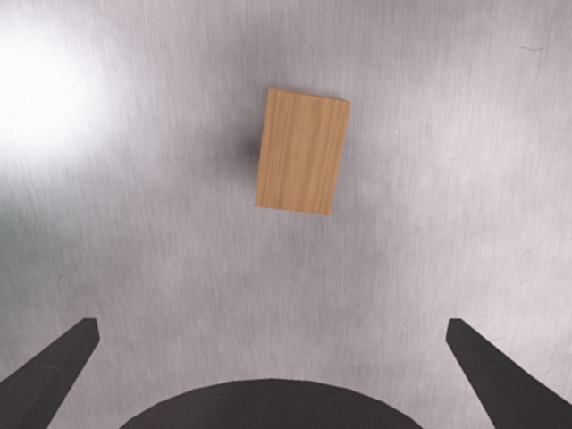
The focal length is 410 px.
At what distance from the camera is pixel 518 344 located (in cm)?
28.9

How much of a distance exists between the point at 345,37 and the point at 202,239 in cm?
13.9

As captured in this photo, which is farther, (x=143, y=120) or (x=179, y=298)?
(x=179, y=298)

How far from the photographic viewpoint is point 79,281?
0.829 feet

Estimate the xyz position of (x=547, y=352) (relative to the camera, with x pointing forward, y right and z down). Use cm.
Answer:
(29.3, 18.6, 9.8)

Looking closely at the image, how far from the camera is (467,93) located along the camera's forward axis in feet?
0.751

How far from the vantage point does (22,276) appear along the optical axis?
0.818 ft

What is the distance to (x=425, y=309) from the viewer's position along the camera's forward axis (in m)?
0.274

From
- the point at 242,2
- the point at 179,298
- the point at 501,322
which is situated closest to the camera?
the point at 242,2

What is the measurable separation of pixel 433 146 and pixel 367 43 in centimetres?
6.9

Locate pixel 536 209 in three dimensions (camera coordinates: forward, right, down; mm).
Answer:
(255, 155, -3)

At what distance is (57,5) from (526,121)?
0.847ft

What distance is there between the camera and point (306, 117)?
0.673 feet

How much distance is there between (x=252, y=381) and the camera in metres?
0.061

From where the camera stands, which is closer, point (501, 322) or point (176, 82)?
point (176, 82)

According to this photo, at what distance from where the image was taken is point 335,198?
9.64 inches

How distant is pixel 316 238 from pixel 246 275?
0.050m
